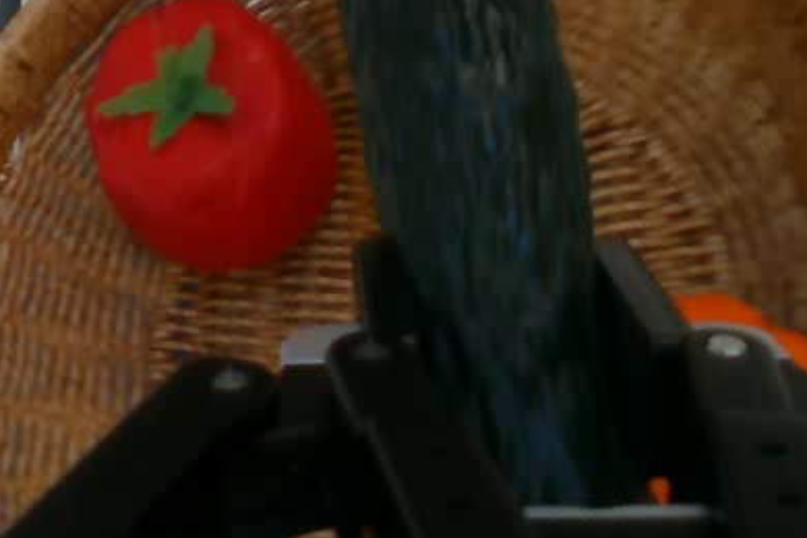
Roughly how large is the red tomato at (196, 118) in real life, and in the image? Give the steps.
True size ~ 8.1 cm
Endpoints: (132, 22), (285, 251)
Size in the image = sqrt((285 - 132)**2 + (251 - 22)**2) = 275 px
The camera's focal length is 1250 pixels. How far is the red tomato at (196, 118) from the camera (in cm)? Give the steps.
Depth = focal length * true size / size in the image = 1250 * 8.1 / 275 = 36.8 cm
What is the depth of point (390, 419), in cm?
11.9
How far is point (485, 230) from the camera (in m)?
0.158
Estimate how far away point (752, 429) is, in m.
0.112
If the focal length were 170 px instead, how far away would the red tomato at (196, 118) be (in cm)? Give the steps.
Depth = focal length * true size / size in the image = 170 * 8.1 / 275 = 5.0 cm
